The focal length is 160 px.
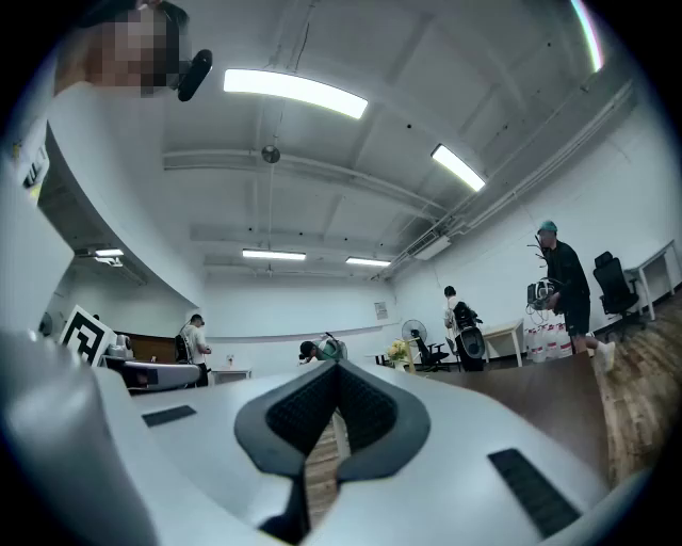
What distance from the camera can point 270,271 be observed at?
11.432 ft

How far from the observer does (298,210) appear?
2.78 metres

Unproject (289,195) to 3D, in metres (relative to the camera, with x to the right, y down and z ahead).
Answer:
(-0.860, -1.401, 2.461)

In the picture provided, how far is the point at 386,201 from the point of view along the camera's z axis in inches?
102.95

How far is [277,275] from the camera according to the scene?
4161 millimetres

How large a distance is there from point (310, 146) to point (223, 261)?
10.166 feet

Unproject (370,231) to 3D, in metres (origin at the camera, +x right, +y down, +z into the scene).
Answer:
(0.683, -1.088, 3.595)

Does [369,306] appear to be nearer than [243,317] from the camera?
No

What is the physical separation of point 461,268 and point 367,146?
319.8cm

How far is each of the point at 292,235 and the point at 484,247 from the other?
4.11 m

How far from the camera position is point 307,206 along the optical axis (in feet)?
8.95

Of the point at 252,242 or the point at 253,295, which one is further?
the point at 253,295

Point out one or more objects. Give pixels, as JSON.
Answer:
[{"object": "mug tree", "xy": [412, 354]}]

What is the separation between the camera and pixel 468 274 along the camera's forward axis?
3054mm

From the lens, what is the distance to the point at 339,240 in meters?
3.73

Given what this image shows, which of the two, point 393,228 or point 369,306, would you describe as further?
point 369,306

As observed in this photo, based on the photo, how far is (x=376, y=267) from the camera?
4.82 metres

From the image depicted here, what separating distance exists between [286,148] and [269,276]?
3065mm
